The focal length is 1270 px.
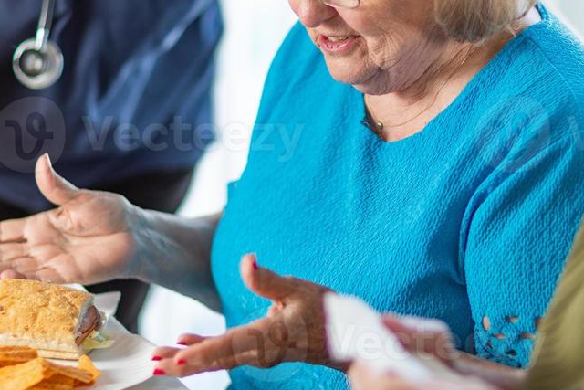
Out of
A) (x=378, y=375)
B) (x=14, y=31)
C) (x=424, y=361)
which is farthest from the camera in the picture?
(x=14, y=31)

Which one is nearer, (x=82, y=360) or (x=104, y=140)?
(x=82, y=360)

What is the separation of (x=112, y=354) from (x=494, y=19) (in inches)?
24.0

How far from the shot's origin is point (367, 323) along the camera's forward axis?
100 centimetres

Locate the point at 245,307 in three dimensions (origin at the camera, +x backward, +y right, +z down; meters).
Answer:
(-1.75, -0.06, 0.15)

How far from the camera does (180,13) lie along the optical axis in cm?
236

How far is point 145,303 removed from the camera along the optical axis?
2.58 m

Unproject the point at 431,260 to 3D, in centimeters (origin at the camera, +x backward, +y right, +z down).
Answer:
(-150, 16, 8)

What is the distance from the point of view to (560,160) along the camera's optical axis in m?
1.42

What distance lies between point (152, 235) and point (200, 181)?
169 cm

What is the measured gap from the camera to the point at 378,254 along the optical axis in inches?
60.9

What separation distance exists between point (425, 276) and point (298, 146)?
1.12ft

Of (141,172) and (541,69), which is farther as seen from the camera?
(141,172)

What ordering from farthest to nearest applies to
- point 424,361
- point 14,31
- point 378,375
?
point 14,31
point 424,361
point 378,375

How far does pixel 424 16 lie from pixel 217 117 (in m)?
1.90

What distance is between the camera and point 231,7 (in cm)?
335

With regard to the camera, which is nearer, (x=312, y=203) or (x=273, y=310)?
(x=273, y=310)

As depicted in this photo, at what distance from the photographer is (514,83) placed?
1.53m

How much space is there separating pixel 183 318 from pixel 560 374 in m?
2.49

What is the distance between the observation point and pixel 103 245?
5.91ft

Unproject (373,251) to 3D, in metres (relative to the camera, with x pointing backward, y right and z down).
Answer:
(-1.56, 0.10, 0.07)

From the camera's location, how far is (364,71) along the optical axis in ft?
5.20

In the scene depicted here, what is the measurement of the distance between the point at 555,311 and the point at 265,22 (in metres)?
2.25
